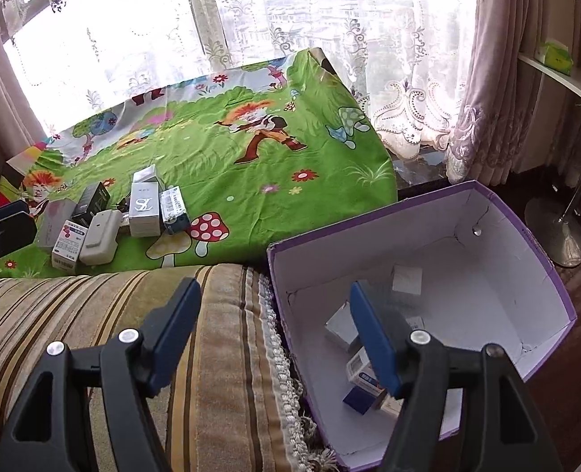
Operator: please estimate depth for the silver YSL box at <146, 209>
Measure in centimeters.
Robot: 32.4 cm.
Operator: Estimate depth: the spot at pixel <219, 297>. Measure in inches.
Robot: 8.7 in.
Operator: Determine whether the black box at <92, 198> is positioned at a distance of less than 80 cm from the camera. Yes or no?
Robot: Yes.
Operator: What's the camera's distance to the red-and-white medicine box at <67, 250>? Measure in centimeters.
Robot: 29.6 cm.
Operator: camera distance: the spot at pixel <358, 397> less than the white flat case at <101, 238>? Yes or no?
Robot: Yes.
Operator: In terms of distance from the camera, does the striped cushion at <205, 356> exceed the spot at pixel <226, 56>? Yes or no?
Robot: No.
